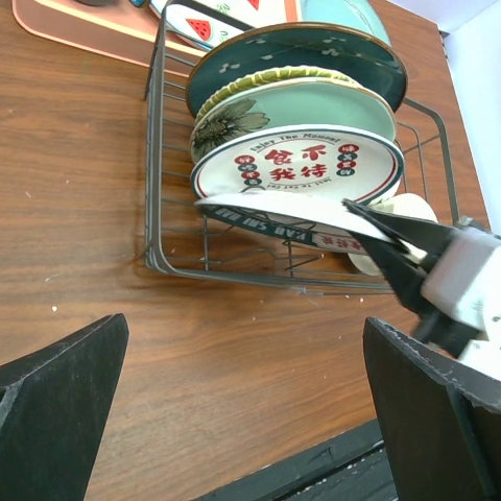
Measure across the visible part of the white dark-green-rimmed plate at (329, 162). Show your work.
Real span ≈ 17.8 cm
Edge pixels: (202, 159), (403, 165)
Apparent span = √((403 − 202)² + (165 − 159)²) = 201 px
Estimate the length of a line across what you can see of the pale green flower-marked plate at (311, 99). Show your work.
Real span ≈ 16.1 cm
Edge pixels: (196, 125), (387, 104)
Apparent span = √((387 − 196)² + (125 − 104)²) = 192 px
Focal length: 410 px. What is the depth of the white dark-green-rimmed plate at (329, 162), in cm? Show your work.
Distance = focal length × real span ÷ apparent span = 410 × 17.8 ÷ 201 = 36.3 cm
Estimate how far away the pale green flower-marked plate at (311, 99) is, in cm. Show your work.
Distance = focal length × real span ÷ apparent span = 410 × 16.1 ÷ 192 = 34.4 cm
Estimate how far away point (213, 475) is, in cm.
39.3
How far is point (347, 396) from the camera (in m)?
0.51
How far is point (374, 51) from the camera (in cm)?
33.4
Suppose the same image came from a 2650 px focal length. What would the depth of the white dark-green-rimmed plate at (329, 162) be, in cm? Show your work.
Distance = focal length × real span ÷ apparent span = 2650 × 17.8 ÷ 201 = 234.7 cm
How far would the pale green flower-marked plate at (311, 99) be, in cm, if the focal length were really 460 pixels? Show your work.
Distance = focal length × real span ÷ apparent span = 460 × 16.1 ÷ 192 = 38.6 cm
